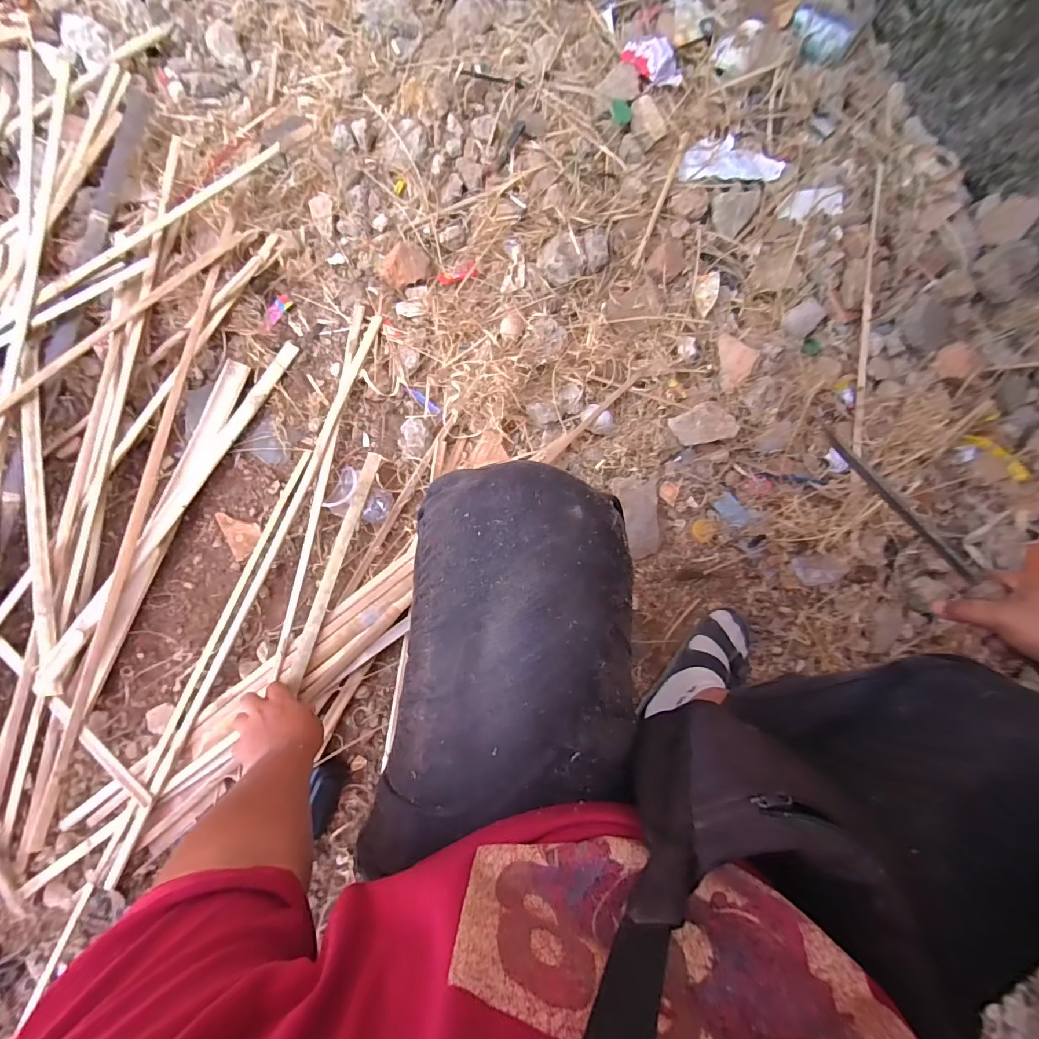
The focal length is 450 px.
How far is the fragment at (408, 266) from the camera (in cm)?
72.3
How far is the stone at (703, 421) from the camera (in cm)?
73.5
